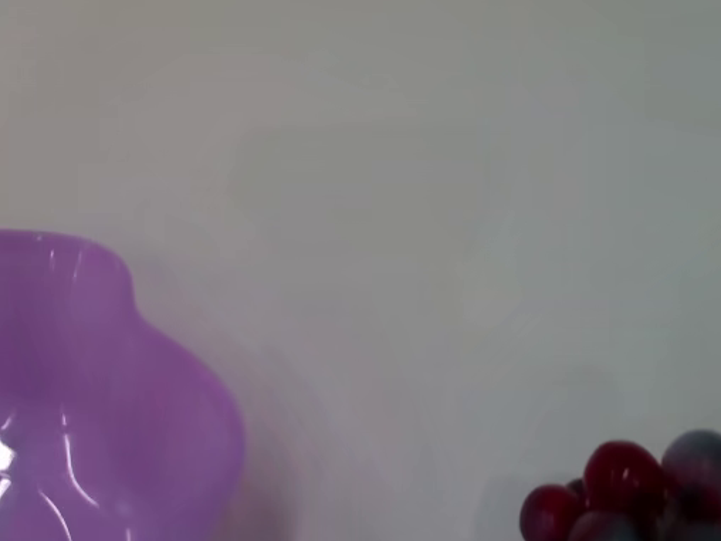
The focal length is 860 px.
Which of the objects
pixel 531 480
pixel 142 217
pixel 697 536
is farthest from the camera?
pixel 142 217

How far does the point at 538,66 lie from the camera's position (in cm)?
35.9

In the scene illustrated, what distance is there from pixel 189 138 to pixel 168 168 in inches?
0.69

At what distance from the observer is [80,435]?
29.0cm

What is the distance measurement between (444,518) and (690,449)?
0.086m

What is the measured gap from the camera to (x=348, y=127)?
356mm

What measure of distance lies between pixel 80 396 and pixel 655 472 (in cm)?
18.4

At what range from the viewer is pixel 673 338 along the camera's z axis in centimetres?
27.8

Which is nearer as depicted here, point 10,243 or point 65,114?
point 10,243

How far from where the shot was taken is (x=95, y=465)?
28.4cm

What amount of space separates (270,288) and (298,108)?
0.301ft

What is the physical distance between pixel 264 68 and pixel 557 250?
15.9cm

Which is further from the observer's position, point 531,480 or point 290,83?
point 290,83

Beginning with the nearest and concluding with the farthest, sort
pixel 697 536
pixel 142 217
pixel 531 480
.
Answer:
1. pixel 697 536
2. pixel 531 480
3. pixel 142 217

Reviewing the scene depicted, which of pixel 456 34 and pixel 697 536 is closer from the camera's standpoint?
pixel 697 536

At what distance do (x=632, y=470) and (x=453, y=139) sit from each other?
178mm

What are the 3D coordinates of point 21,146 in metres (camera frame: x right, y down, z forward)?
(-0.145, -0.053, 0.376)

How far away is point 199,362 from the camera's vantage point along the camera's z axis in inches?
9.66

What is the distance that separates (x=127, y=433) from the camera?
27.4cm

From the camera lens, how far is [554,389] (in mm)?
274

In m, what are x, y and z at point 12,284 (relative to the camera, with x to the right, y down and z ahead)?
(-0.111, 0.005, 0.280)

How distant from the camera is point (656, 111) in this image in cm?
33.6

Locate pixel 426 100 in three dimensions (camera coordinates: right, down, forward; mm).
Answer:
(28, -71, 358)
